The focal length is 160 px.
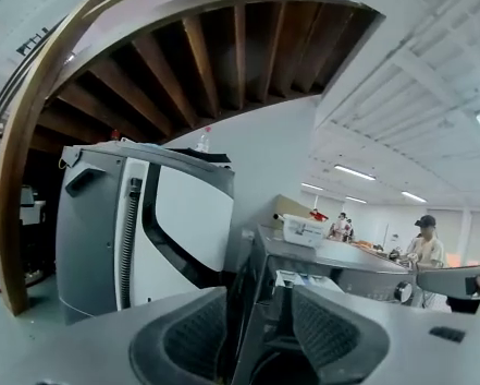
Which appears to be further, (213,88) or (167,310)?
(213,88)

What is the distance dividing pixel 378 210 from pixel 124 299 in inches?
286.53

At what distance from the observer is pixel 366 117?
1.96 meters

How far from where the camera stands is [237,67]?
1107 mm

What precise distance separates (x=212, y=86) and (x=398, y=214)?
6707mm

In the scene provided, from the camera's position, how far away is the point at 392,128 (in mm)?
1870

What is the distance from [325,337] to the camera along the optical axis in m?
0.06

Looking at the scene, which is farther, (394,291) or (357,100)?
(357,100)

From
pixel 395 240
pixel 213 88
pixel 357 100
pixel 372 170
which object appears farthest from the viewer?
pixel 395 240

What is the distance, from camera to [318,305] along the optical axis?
73 millimetres

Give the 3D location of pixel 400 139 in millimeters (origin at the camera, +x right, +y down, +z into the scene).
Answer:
(2676, -1010, 1978)

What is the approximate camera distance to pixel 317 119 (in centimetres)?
215.9

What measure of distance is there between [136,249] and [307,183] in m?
5.13

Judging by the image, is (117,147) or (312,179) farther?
(312,179)

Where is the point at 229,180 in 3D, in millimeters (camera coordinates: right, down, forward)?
(-41, -46, 623)

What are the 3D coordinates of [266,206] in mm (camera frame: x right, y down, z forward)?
(293, 158, 1825)

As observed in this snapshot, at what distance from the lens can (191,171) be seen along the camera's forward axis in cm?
50.8

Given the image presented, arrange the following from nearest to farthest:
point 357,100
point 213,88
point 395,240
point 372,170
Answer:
point 213,88, point 357,100, point 372,170, point 395,240

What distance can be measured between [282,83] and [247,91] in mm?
377

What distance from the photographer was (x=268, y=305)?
0.35 metres

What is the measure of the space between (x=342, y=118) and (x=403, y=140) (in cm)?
120.0

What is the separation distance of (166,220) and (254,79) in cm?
151.6

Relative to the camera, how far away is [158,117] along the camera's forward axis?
138.8cm
